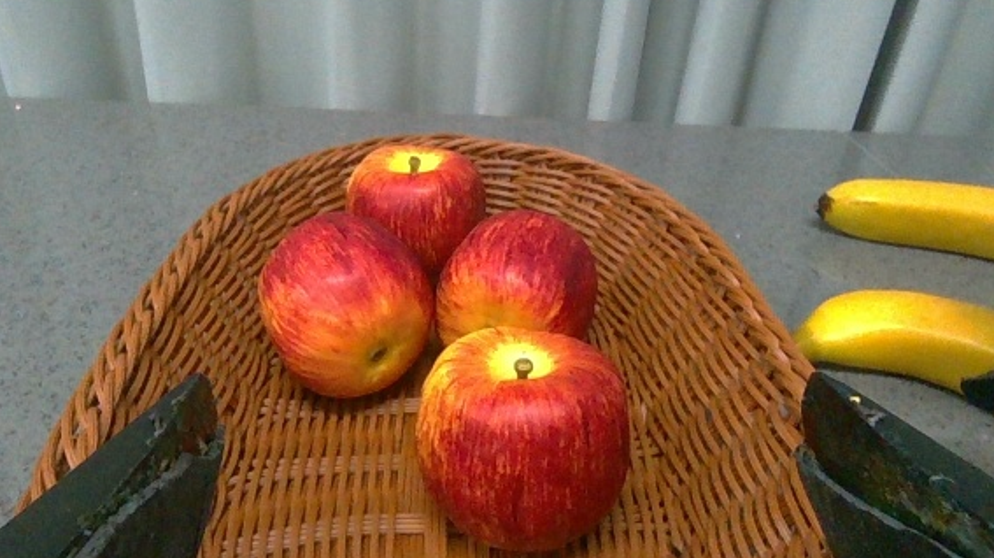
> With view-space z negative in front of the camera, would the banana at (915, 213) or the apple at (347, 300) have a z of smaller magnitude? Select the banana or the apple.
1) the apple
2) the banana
1
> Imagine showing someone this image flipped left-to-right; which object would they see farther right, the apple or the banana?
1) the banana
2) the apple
2
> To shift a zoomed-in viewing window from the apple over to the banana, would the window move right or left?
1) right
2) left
1
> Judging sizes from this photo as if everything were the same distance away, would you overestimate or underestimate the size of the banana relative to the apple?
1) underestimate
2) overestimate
1
